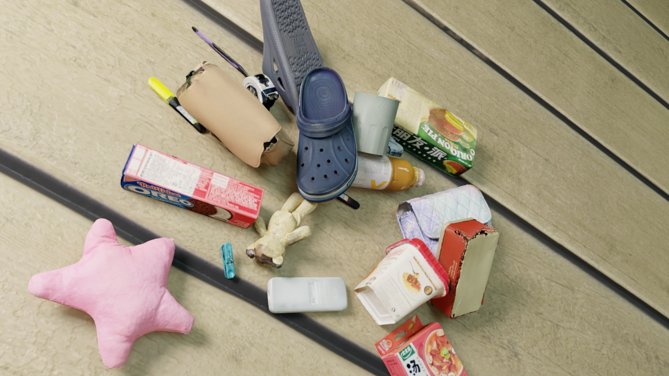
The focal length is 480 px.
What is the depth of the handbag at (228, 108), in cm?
78.0
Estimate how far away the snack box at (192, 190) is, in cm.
74.1
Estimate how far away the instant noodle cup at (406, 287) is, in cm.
81.7
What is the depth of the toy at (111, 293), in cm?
63.8
